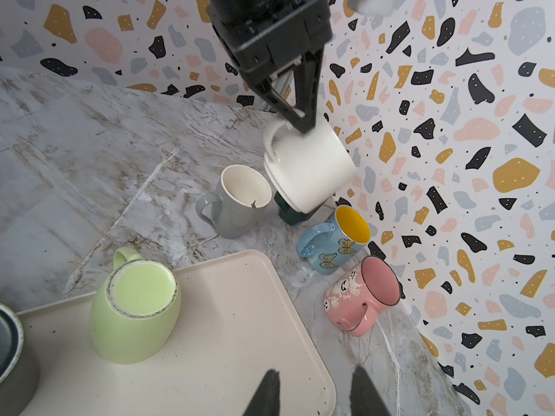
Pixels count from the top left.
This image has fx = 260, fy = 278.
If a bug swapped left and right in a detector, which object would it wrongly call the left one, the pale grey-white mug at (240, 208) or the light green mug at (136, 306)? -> the pale grey-white mug
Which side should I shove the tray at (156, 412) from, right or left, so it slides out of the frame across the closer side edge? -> right
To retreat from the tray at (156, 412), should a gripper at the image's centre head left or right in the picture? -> right
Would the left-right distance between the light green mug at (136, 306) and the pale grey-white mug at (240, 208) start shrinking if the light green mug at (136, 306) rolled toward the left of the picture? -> no
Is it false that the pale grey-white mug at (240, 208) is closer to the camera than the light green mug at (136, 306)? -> yes
